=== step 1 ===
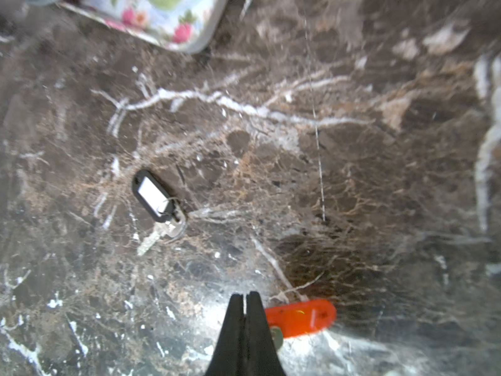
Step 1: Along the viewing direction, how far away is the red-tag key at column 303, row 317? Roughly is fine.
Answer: That's 103 millimetres.
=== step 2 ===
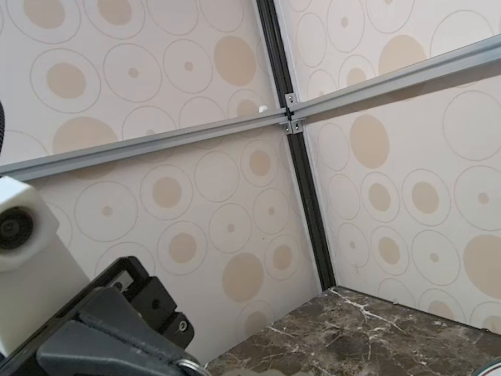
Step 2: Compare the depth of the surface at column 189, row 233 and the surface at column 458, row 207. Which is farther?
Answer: The surface at column 189, row 233 is more distant.
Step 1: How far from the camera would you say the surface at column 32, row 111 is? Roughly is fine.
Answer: Around 225 millimetres.
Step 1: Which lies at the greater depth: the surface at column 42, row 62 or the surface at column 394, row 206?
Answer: The surface at column 42, row 62 sits farther back.
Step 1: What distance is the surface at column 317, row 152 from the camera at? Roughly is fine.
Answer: The surface at column 317, row 152 sits about 118 millimetres away.
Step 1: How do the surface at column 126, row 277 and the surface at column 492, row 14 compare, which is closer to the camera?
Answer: Should be the surface at column 492, row 14.
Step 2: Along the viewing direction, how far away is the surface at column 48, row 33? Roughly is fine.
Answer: That's 707 millimetres.
